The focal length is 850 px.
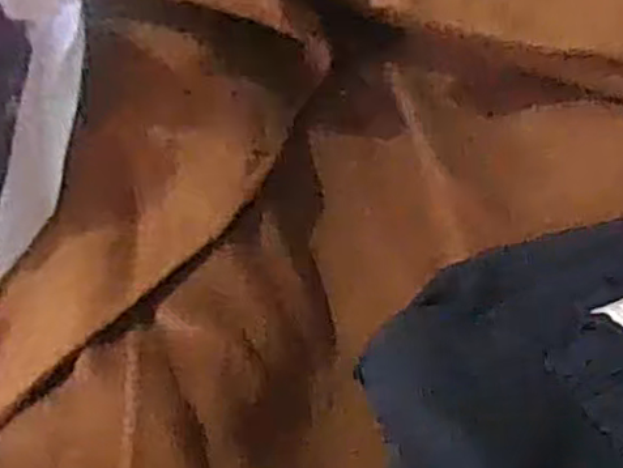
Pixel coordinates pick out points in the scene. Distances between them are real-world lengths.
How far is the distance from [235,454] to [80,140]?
0.20 metres

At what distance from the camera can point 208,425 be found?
44.9 centimetres

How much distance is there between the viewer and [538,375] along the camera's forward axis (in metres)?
0.42

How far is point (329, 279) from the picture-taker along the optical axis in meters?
0.54

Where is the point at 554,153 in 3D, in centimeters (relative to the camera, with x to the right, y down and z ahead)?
(15.6, -5.2, 53.8)

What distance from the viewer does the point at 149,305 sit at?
482mm

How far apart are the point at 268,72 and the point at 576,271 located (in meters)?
0.22

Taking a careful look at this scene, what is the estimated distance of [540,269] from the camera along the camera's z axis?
476mm

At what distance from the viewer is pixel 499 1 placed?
509 millimetres

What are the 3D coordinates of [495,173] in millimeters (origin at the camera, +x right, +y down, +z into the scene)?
(119, -39, 547)

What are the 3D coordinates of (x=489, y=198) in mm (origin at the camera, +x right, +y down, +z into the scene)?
(115, -23, 545)

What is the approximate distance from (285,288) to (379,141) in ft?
0.39

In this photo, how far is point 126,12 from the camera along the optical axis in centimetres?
52.6

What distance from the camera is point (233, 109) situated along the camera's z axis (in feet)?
1.80

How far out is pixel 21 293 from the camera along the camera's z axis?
51.9cm

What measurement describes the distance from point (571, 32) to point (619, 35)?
0.03 meters
